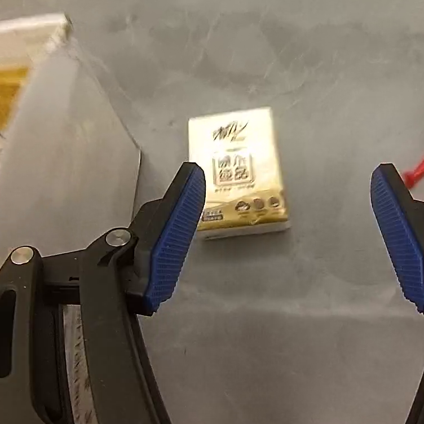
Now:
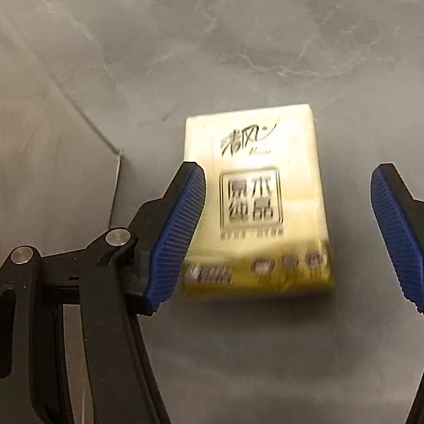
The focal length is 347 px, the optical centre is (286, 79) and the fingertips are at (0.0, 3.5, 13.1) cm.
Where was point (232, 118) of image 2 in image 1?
[218, 118]
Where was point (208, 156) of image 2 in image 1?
[205, 144]
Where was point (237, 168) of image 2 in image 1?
[223, 150]
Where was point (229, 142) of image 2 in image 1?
[217, 133]
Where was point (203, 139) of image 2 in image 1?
[200, 132]
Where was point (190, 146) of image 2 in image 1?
[191, 142]
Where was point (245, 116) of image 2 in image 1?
[227, 117]
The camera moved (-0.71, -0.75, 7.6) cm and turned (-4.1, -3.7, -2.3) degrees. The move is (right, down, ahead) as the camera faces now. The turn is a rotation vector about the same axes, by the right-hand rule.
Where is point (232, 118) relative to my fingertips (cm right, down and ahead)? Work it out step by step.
Same point in image 1: (218, 118)
Lens distortion: too large to triangulate
Estimated depth ≈ 14.2 cm
Right of the camera = (x - centre x) × depth / focal length = (232 - 286) × 14.2 / 347 = -2.2 cm
Down from the camera = (y - centre y) × depth / focal length = (118 - 79) × 14.2 / 347 = 1.6 cm
Offset = (right, down, depth) - fingertips = (-2.2, 1.6, 14.2) - (0.0, 3.5, 13.1) = (-2.2, -1.9, 1.1) cm
If I closed now, would that point be between the fingertips? no
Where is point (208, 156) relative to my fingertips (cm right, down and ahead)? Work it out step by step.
Same point in image 1: (205, 144)
Lens distortion: small
Without the rotation = (205, 144) rotated by (4.1, 3.7, 2.3) degrees = (227, 115)
Disparity in y = 115 - 156 = -41 px
Pixels from centre = 115 - 79 = 36 px
Depth = (focal length × move down - pixels from centre × move ahead) / disparity = (347 × (-0.75) - 36 × 7.6) / (-41) = (-260.25 - 273.6) / (-41) = -533.85 / (-41) = 13.0 cm
Right of the camera = (x - centre x) × depth / focal length = (208 - 286) × 13.0 / 347 = -2.9 cm
Down from the camera = (y - centre y) × depth / focal length = (156 - 79) × 13.0 / 347 = 2.9 cm
Offset = (right, down, depth) - fingertips = (-2.9, 2.9, 13.0) - (0.0, 3.5, 13.1) = (-2.9, -0.6, -0.1) cm
If I closed now, would that point be between the fingertips? maybe
